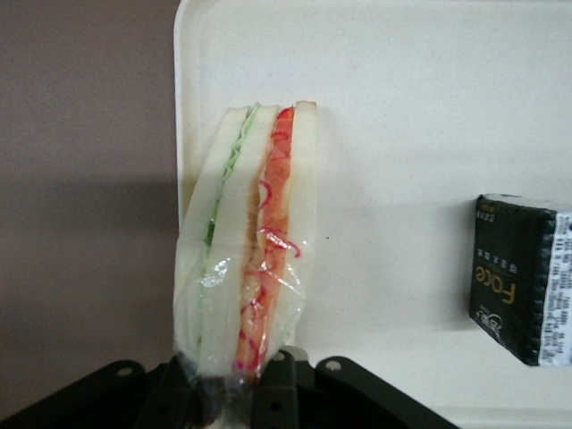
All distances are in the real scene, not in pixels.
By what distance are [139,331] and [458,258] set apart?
0.198 meters

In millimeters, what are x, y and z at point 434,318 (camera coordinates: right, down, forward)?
(89, 61, 210)

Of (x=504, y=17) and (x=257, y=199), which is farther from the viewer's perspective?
(x=504, y=17)

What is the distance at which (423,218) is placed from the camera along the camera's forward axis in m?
0.200

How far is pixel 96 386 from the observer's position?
0.101 meters

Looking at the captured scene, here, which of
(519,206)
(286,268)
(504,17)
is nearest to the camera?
(286,268)

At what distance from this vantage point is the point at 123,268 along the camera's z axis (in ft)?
0.678

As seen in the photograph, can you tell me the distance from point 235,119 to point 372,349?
0.158 meters

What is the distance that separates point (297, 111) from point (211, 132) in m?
0.049

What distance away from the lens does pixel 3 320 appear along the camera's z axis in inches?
8.37

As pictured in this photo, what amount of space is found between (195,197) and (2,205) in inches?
5.55

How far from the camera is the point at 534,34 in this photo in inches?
7.21

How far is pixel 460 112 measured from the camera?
0.190m

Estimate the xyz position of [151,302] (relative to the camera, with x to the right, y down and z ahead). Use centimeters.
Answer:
(-8.3, 5.1, 21.0)

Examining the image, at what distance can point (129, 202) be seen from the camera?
20.0 cm

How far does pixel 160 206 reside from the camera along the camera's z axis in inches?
7.89

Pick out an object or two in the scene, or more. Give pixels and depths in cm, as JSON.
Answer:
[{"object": "tray", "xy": [420, 99], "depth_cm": 18.9}]

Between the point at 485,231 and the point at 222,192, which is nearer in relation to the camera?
the point at 222,192
